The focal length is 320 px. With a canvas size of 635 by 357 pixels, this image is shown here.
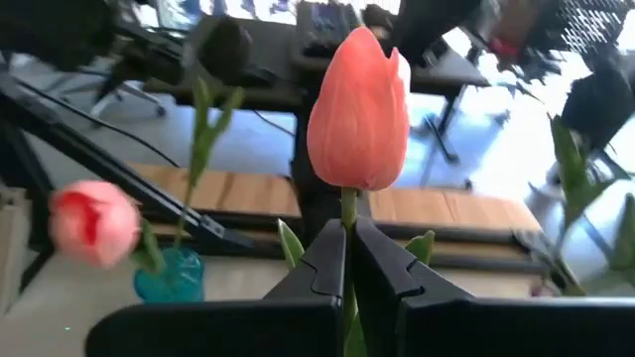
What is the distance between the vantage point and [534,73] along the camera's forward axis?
2.833 metres

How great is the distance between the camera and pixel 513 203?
0.612m

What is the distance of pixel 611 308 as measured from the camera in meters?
0.035

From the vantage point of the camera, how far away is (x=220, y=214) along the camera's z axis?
49.3 centimetres

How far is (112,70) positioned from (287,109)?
18.90 inches

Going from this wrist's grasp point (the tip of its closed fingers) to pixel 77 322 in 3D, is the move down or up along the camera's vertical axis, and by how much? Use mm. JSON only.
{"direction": "down", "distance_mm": 147}

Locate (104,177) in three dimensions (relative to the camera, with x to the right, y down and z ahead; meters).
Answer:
(-0.246, -0.001, 0.358)

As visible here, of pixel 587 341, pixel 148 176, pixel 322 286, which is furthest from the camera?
pixel 148 176

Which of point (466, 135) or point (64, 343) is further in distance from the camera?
point (466, 135)

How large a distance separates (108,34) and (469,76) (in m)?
0.700

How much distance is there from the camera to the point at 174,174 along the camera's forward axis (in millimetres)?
575

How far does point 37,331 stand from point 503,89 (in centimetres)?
346.6

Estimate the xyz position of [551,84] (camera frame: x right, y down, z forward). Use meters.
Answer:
(2.005, -0.820, 2.802)

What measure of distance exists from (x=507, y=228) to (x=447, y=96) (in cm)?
34.5

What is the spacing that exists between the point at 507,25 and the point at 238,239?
196.2cm

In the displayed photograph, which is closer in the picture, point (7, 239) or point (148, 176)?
point (7, 239)

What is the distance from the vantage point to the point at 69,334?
35.3 cm

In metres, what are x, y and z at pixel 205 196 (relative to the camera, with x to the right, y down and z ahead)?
(-0.198, 0.032, 0.540)

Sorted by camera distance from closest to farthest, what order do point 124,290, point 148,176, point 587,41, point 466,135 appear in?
point 124,290
point 148,176
point 587,41
point 466,135

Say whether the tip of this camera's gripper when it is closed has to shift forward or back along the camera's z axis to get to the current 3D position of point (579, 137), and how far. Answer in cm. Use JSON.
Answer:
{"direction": "forward", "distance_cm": 11.2}

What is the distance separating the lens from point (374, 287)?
0.075 metres

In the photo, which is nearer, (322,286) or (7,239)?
(322,286)

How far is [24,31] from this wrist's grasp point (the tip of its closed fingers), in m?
0.236

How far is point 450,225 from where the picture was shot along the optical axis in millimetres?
540

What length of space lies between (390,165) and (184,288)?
0.327 meters

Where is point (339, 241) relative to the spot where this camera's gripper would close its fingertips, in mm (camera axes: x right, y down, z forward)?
(-6, -2, -24)

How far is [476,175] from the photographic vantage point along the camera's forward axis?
212.5 centimetres
